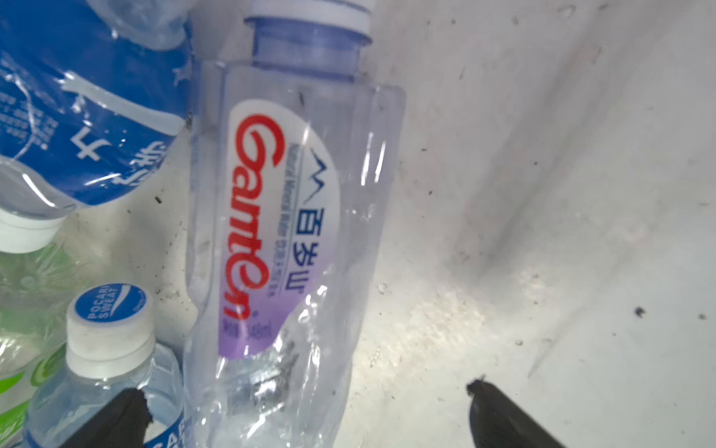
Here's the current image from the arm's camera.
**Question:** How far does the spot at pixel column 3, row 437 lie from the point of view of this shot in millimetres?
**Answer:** The camera is 152 millimeters from the spot at pixel column 3, row 437.

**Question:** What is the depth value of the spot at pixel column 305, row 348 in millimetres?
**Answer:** 98 millimeters.

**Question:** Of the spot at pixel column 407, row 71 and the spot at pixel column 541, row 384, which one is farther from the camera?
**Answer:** The more distant is the spot at pixel column 541, row 384.

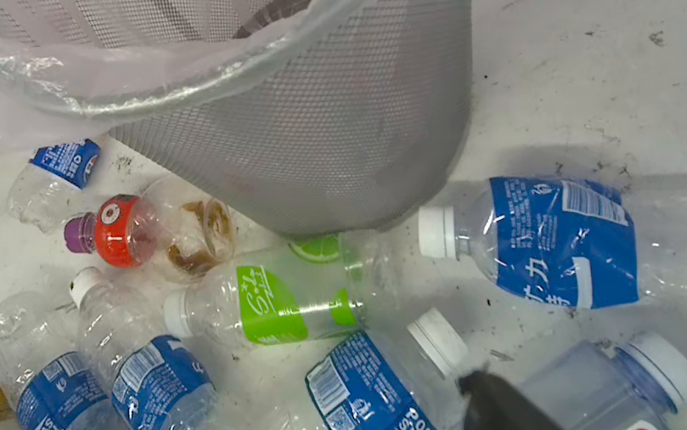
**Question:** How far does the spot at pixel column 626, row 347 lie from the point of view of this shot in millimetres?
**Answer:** The camera is 370 millimeters from the spot at pixel column 626, row 347.

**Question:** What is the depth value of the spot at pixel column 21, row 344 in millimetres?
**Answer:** 467 millimeters.

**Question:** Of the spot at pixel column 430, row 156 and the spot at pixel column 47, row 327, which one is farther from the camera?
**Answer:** The more distant is the spot at pixel column 47, row 327.

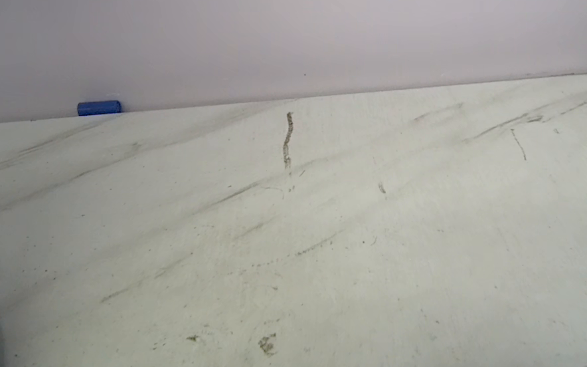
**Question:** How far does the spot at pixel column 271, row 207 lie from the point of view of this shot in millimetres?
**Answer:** The camera is 297 millimeters from the spot at pixel column 271, row 207.

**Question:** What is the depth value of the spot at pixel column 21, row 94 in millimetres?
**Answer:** 442 millimeters.

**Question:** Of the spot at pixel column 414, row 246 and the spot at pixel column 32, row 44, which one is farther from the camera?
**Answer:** The more distant is the spot at pixel column 32, row 44.

